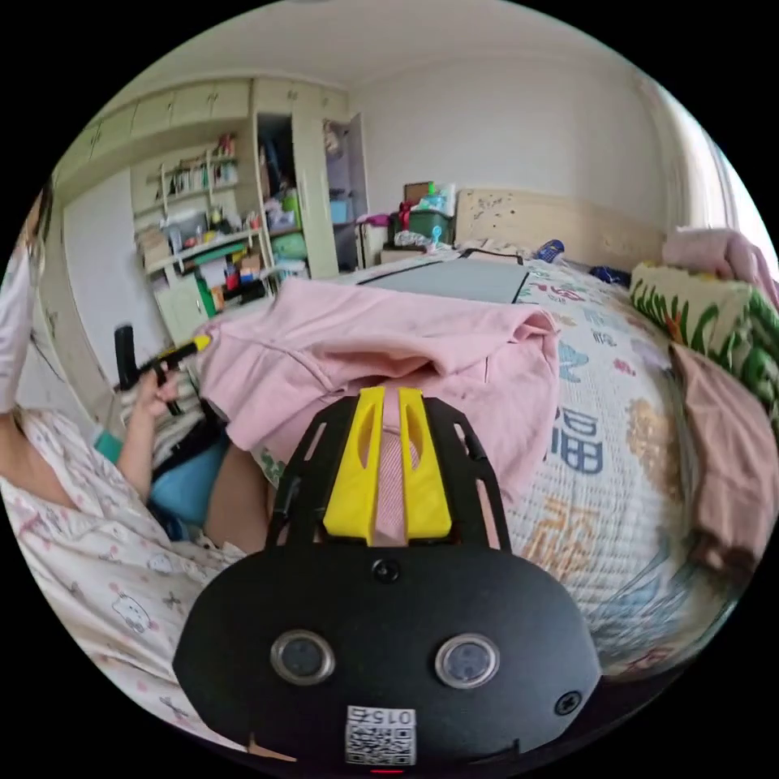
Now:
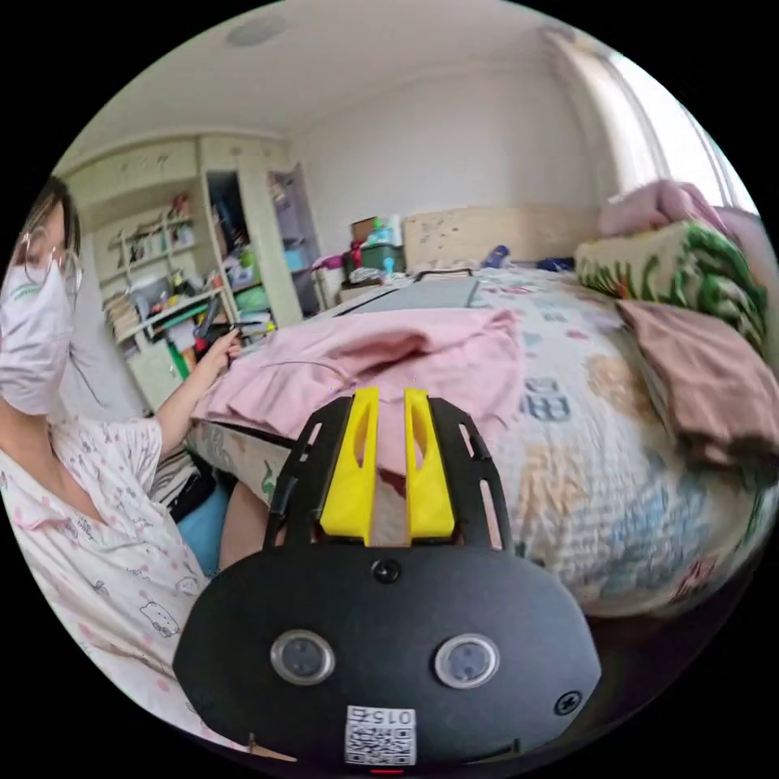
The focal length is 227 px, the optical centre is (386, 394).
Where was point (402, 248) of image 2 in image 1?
[453, 219]
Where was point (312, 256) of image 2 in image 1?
[358, 210]
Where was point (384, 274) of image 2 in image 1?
[430, 243]
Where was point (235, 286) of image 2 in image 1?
[274, 229]
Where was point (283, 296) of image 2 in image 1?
[322, 247]
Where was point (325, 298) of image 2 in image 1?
[365, 255]
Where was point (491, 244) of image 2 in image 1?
[546, 236]
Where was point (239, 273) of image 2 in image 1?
[280, 217]
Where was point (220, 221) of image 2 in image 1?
[266, 162]
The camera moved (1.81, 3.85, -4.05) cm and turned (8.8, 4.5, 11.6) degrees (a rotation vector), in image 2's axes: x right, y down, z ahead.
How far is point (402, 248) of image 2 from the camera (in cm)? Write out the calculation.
Same point in image 1: (453, 219)
Lens distortion: too large to triangulate
Depth: about 301.1 cm
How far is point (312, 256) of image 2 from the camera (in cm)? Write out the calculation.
Same point in image 1: (358, 210)
Lens distortion: too large to triangulate
Depth: about 362.6 cm
